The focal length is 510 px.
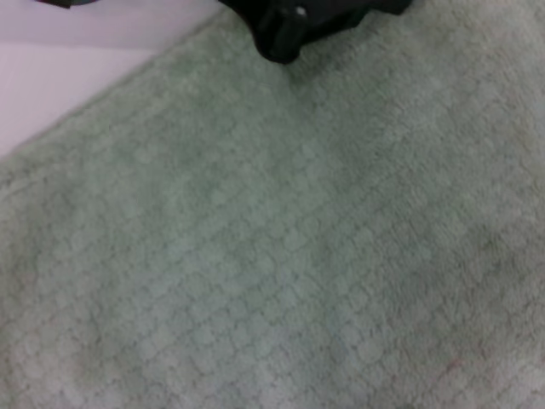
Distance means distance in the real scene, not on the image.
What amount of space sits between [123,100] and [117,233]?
0.195 feet

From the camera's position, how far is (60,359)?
20.5 centimetres

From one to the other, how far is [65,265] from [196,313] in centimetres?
5.8

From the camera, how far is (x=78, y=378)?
20.3 cm

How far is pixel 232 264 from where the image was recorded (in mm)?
211

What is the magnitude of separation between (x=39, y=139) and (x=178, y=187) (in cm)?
6.5

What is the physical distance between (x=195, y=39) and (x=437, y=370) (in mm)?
173

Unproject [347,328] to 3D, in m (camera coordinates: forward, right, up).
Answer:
(0.204, 0.027, -0.048)

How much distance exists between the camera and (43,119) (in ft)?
0.76

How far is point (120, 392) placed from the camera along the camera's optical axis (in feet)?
0.66

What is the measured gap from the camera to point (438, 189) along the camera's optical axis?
213mm

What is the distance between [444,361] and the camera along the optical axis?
0.20 metres

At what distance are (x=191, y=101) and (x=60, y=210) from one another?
0.07m

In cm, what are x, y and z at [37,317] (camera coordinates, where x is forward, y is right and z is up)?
(21.0, -9.7, -4.5)

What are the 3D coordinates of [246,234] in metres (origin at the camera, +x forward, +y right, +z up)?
(0.214, -0.013, -0.012)

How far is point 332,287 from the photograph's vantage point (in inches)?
8.16

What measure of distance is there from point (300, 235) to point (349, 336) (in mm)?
44

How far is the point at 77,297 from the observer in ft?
0.69
